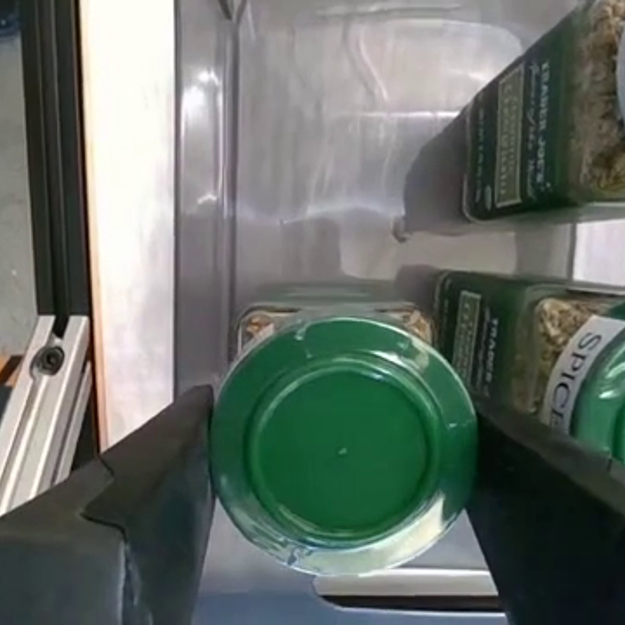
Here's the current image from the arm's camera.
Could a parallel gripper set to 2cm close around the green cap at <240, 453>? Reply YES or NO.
NO

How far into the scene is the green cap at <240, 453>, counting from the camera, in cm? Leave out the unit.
8.9

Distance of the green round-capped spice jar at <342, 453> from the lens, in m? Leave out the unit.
0.088

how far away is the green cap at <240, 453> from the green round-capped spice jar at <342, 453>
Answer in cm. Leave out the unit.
1.6

